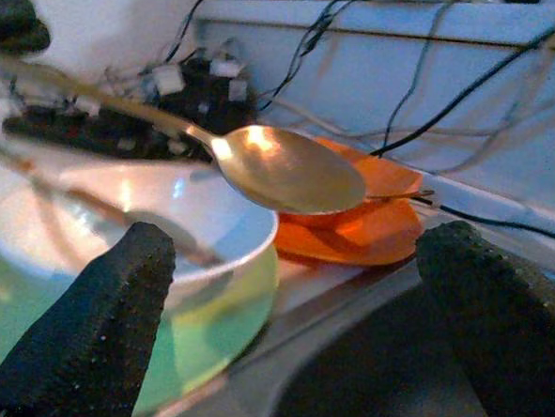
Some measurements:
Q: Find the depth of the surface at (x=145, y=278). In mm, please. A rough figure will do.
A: Maybe 78 mm.
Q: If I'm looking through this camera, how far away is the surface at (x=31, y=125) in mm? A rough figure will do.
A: Depth: 543 mm.
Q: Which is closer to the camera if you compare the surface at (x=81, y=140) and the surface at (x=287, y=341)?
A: Looks like the surface at (x=287, y=341).
